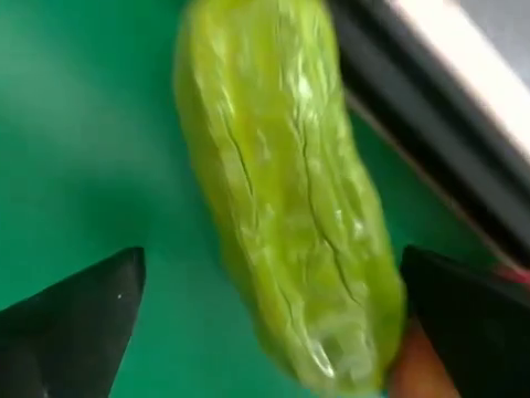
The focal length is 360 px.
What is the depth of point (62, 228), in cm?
12.1
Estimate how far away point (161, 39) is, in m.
0.113
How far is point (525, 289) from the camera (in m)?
0.076
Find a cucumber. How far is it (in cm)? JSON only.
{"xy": [289, 189], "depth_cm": 8.2}
